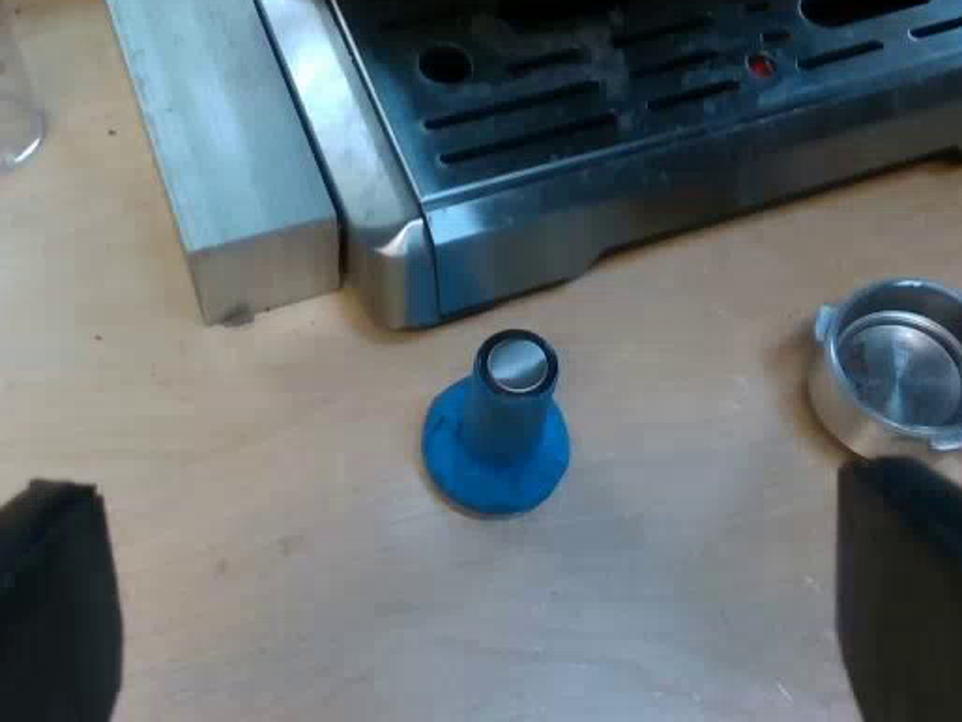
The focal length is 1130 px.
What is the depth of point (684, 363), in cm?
42.0
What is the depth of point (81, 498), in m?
0.110
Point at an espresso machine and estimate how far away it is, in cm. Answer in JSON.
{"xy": [560, 47], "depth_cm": 41.4}
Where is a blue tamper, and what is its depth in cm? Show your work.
Pixel: (495, 440)
Opposite edges: (423, 435), (561, 414)
Span in pixels = √((561 - 423)² + (435 - 414)²) = 140 px
True span ≈ 4.8 cm
Distance from the camera = focal length × true span / span in pixels = 1130 × 4.8 / 140 = 38.7 cm
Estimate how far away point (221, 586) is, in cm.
36.7
